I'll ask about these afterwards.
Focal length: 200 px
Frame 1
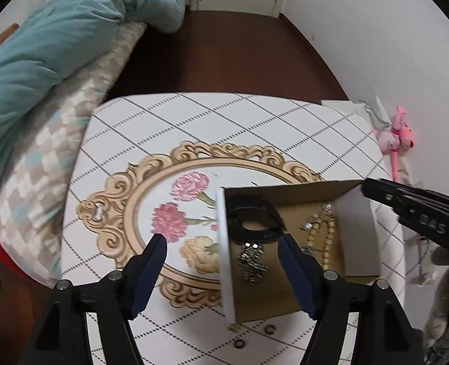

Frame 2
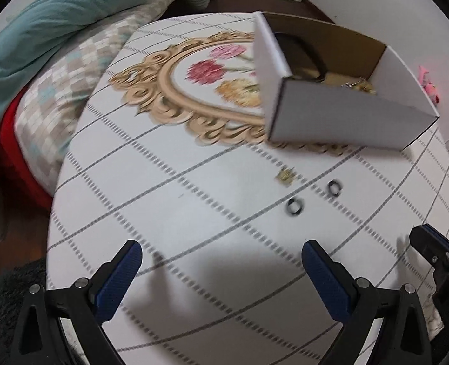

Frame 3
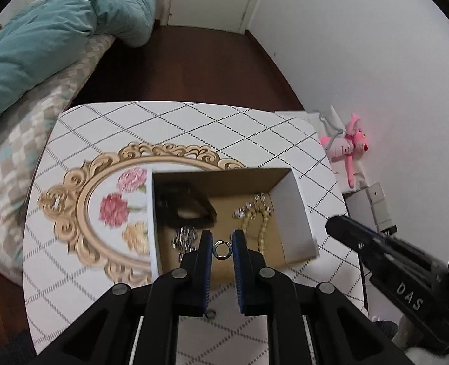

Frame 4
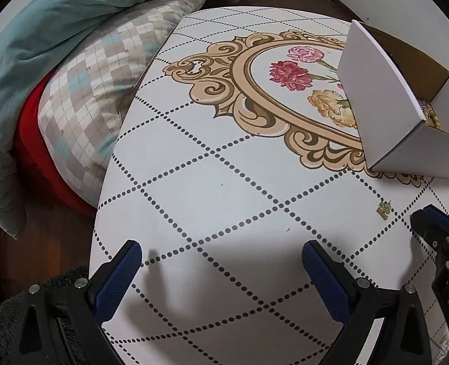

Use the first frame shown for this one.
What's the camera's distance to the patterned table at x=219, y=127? ~11.0 inches.
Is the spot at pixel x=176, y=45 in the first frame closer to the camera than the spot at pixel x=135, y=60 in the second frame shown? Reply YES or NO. NO.
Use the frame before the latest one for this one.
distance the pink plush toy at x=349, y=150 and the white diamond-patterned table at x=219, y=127 ~26.2 inches.
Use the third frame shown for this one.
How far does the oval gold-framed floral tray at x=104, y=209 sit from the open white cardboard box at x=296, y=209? ~9.9 inches.
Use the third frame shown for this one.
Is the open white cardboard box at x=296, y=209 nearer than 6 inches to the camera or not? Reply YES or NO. NO.
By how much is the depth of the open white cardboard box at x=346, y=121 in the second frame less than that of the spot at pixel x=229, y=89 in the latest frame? 1.5 inches.
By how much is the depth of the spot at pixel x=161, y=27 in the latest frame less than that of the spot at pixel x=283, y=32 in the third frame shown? 35.3 inches.
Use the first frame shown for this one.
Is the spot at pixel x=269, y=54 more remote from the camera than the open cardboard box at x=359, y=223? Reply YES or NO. YES.
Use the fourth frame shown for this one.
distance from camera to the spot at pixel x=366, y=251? ~4.2 inches.
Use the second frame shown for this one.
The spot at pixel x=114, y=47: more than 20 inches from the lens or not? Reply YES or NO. NO.
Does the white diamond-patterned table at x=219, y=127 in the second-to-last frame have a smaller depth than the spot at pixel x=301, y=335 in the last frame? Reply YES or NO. NO.
